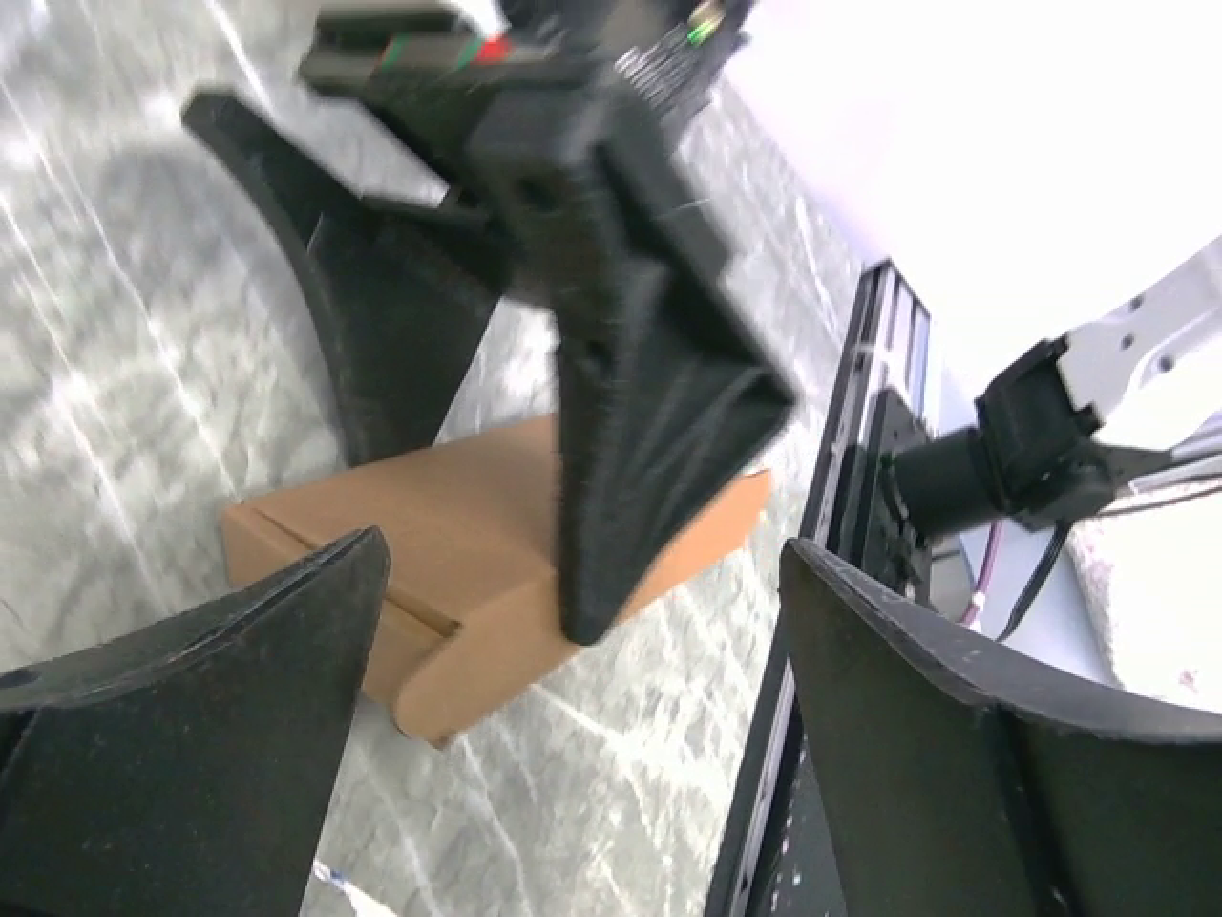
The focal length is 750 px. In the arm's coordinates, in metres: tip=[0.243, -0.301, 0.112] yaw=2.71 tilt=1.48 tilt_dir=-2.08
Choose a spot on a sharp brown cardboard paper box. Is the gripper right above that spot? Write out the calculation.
Sharp brown cardboard paper box: at (464, 511)
Where the gripper would land: (513, 585)
Error right in the picture ≈ -0.001 m
Error up in the picture ≈ 0.029 m
Picture right, in the arm's axes = (cos(yaw), sin(yaw)) = (cos(2.71), sin(2.71)) = (-0.908, 0.418)
Picture up, in the arm's axes = (-sin(yaw), cos(yaw)) = (-0.418, -0.908)
Move = error right × picture right + error up × picture up = -0.001 × (-0.908, 0.418) + 0.029 × (-0.418, -0.908) = (-0.011, -0.027) m
Goal = tip + move = (0.243, -0.301) + (-0.011, -0.027) = (0.232, -0.328) m
Length of the move = √((-0.011)² + (-0.027)²) = 0.029 m
Lined up (within 0.02 m)? 0.029 ≥ 0.02, so no
